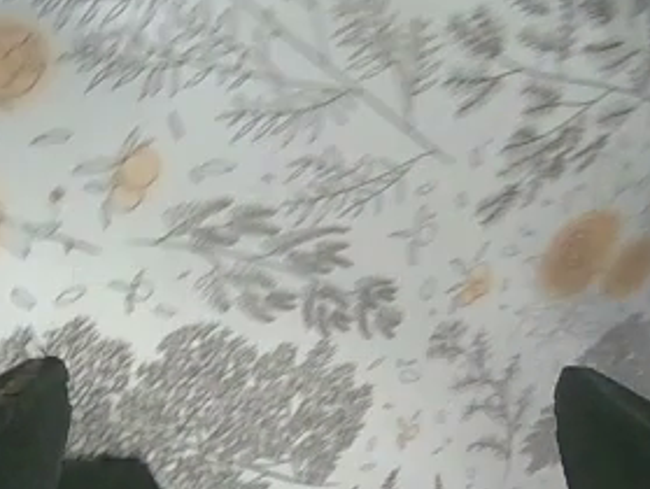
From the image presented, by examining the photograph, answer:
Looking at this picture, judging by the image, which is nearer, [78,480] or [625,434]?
[625,434]

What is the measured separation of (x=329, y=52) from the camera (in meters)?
0.238

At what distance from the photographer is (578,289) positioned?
0.364m

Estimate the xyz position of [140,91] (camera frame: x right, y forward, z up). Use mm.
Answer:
(-43, 214, 35)

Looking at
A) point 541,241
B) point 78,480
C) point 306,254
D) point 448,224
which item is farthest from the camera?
point 541,241

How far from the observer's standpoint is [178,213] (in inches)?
9.35

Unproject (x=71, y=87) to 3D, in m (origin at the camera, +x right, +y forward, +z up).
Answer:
(-0.057, 0.204, 0.035)

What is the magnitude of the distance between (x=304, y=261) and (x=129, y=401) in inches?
2.56

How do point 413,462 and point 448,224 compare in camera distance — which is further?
point 413,462

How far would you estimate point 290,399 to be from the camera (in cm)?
30.2

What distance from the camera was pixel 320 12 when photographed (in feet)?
0.755

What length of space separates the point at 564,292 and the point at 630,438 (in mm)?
250

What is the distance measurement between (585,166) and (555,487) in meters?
0.196

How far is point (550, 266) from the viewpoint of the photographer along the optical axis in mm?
345

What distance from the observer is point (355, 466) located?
13.51 inches

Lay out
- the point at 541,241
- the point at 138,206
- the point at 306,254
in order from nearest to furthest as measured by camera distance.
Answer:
the point at 138,206
the point at 306,254
the point at 541,241

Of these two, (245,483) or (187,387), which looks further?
(245,483)

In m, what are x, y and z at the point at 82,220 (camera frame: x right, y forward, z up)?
(-0.059, 0.223, 0.006)

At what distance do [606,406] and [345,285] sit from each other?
0.166m

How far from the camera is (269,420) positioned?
0.988 feet

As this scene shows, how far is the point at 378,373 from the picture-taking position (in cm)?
32.2

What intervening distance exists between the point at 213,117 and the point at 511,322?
0.553 feet

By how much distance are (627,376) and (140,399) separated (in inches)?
10.10
